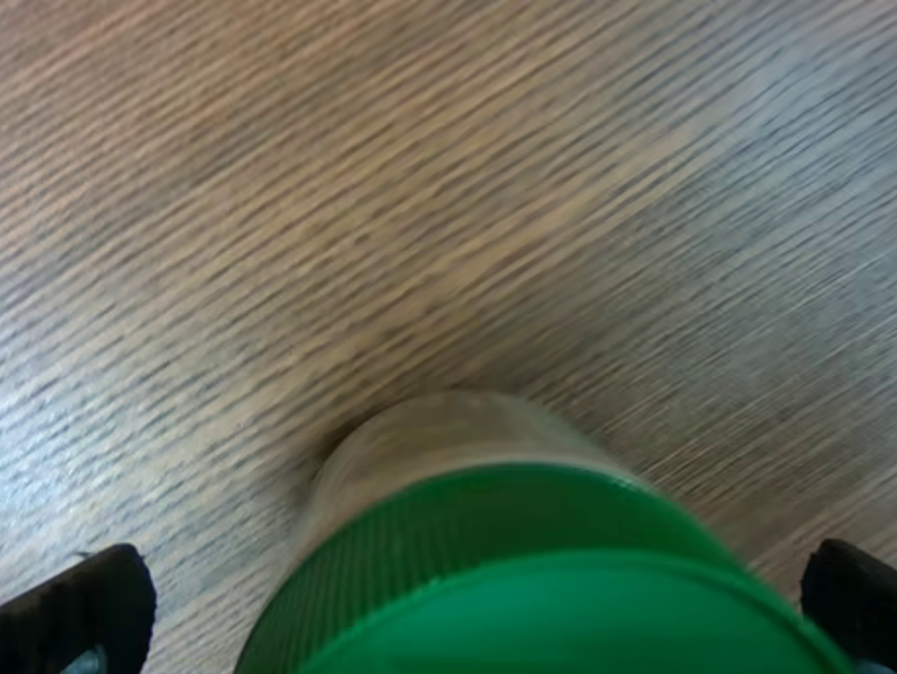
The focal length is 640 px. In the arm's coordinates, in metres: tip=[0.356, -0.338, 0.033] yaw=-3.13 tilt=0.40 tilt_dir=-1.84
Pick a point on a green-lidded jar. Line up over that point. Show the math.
Green-lidded jar: at (504, 580)
Where the gripper would land: (453, 494)
Offset right in the image ≈ -0.003 m
Offset up in the image ≈ 0.018 m, after correcting for the viewing angle (in raw pixels, the point is below the landing spot)
Image right, in the arm's axes = (cos(yaw), sin(yaw)) = (cos(-3.13), sin(-3.13)) = (-1.000, -0.012)
Image up, in the arm's axes = (-sin(yaw), cos(yaw)) = (0.012, -1.000)
Move = offset right × image right + offset up × image up = -0.003 × (-1.000, -0.012) + 0.018 × (0.012, -1.000) = (0.003, -0.018) m
Target = tip + move = (0.356, -0.338) + (0.003, -0.018) = (0.359, -0.356) m
Distance to move = √(0.003² + (-0.018)²) = 0.018 m
Lined up before the move (within 0.02 m)? 0.018 < 0.02, so yes
